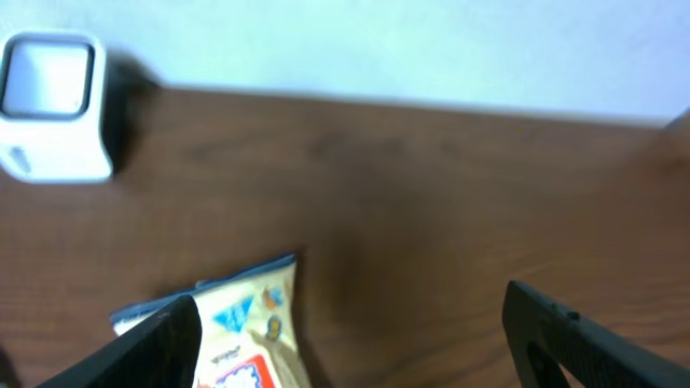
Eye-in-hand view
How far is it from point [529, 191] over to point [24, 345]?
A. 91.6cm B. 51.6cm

B.

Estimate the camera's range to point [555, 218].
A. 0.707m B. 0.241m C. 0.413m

C.

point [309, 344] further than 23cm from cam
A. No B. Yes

B.

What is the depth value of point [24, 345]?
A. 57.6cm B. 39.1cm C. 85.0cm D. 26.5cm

D.

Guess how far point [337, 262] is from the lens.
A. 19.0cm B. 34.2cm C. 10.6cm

B.

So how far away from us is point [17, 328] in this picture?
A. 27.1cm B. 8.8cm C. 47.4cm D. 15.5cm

A.

